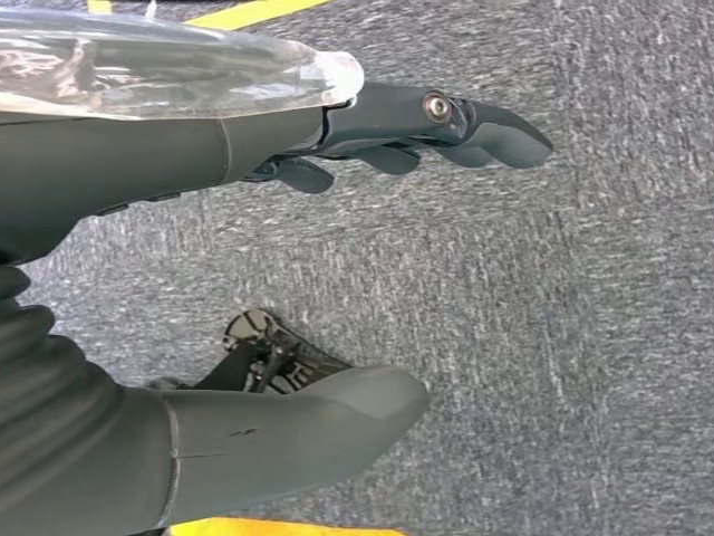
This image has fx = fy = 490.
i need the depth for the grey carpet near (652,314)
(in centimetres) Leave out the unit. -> 75.5
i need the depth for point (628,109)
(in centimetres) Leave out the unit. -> 73.4
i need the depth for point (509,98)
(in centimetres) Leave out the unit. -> 79.0
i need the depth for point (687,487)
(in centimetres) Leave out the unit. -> 76.5
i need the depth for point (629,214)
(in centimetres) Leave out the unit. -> 75.0
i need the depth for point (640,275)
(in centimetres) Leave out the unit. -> 75.4
